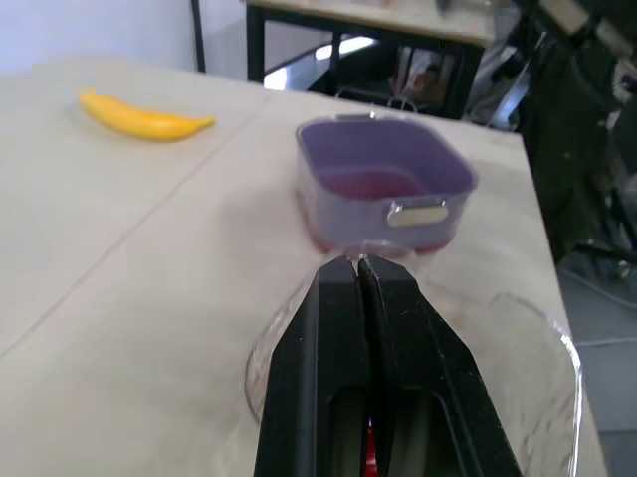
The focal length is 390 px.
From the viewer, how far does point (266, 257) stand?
0.346 metres

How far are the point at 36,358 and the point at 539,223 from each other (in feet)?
1.580

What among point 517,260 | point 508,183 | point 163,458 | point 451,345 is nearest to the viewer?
point 451,345

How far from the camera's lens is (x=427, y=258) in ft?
1.191

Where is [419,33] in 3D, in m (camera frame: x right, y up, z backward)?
(0.291, 0.597, -1.137)

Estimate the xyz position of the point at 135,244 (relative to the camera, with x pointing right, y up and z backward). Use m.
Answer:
(-0.163, -0.006, -0.346)

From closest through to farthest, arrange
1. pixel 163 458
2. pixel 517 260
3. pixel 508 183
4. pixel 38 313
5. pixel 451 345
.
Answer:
pixel 451 345, pixel 163 458, pixel 38 313, pixel 517 260, pixel 508 183

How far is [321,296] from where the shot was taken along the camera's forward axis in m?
0.072

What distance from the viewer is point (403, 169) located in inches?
17.59

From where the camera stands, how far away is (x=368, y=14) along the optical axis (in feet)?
3.805

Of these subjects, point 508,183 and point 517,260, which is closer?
point 517,260

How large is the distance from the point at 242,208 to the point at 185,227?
59 millimetres

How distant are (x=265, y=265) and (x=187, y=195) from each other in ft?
0.433

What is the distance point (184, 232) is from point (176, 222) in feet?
0.059

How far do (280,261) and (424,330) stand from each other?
283 millimetres

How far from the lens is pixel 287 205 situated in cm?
40.8

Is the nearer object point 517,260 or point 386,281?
point 386,281

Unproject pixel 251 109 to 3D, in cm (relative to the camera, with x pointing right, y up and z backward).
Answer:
(-10.1, 19.0, -58.0)

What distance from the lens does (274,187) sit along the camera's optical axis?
43.1 cm

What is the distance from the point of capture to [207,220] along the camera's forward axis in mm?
380

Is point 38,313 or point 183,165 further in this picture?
point 183,165

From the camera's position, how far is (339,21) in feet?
3.816

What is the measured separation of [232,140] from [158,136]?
89mm
